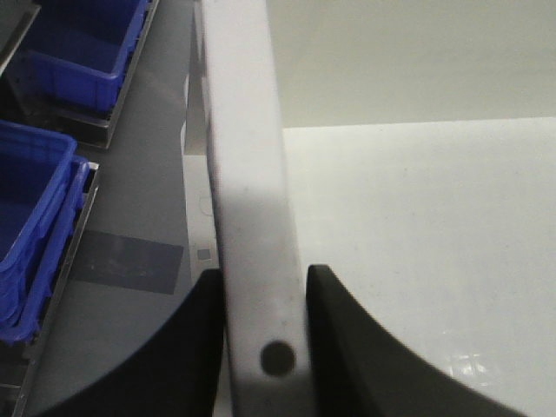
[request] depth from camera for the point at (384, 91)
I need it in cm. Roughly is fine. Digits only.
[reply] 30
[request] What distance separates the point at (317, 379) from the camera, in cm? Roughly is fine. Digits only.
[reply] 10
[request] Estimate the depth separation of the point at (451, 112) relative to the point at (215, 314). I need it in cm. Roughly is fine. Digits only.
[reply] 25
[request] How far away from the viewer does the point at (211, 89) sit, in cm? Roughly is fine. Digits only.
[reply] 10
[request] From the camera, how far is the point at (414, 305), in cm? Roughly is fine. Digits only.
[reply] 31
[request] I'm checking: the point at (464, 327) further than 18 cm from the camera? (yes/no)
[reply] Yes.
